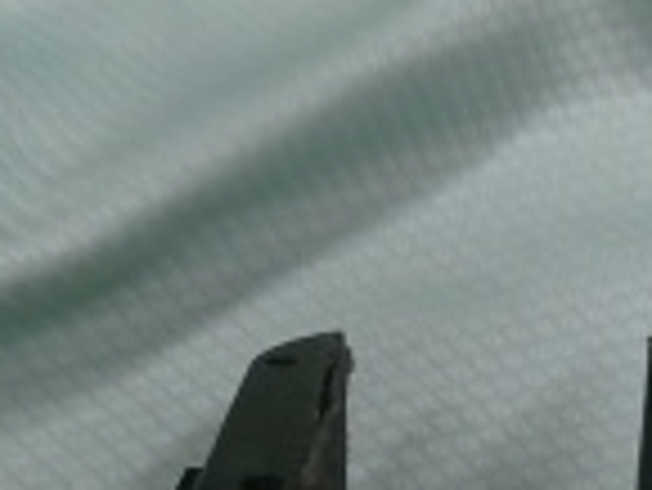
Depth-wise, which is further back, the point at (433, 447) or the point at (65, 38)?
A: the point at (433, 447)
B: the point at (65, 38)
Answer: B
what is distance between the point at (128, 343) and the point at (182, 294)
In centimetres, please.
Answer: 1.0 centimetres
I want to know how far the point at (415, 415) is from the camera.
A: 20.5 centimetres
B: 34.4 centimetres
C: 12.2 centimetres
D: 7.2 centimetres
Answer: C
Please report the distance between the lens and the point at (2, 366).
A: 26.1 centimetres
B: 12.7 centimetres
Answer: B
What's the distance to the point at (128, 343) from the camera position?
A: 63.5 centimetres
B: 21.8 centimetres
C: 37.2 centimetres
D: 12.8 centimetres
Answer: D
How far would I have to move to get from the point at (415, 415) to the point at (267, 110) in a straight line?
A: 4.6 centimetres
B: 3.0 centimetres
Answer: A
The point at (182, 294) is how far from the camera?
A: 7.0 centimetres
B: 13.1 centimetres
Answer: B
